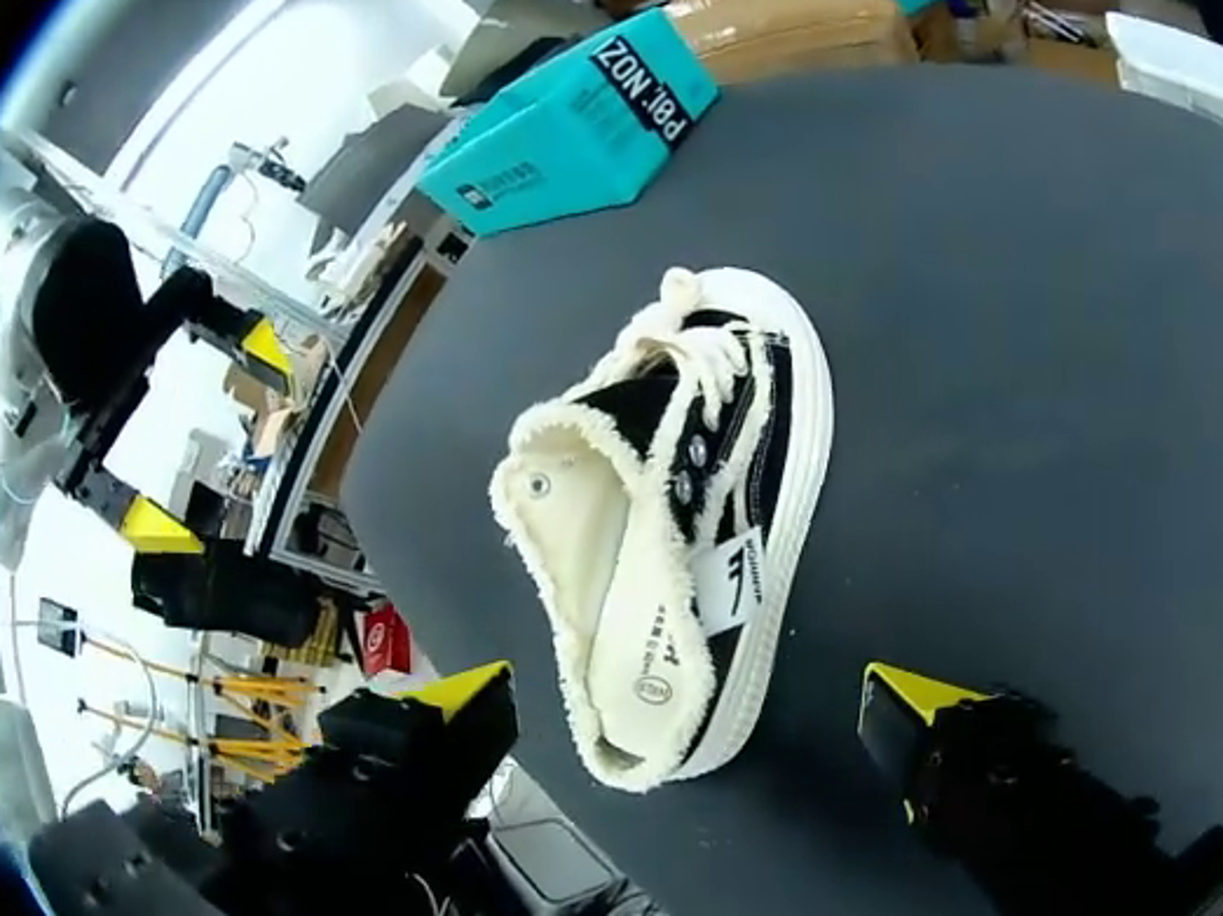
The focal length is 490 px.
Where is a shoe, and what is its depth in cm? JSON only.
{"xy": [675, 518], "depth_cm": 16.1}
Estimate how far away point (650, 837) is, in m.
0.203
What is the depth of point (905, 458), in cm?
21.5
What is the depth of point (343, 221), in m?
2.042
